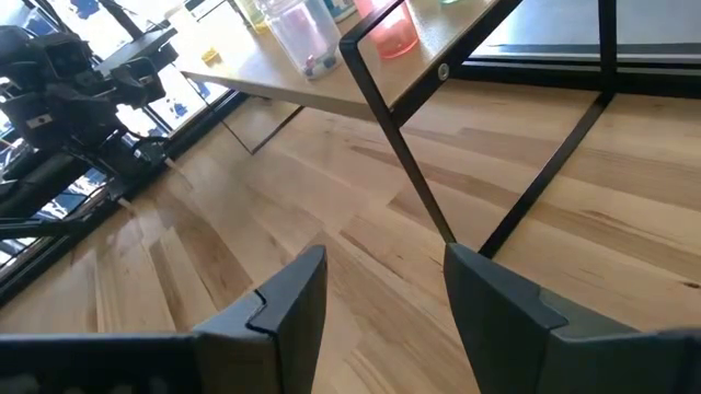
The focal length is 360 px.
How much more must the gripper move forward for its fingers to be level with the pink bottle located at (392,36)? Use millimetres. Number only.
103
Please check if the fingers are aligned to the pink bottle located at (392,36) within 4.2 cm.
No
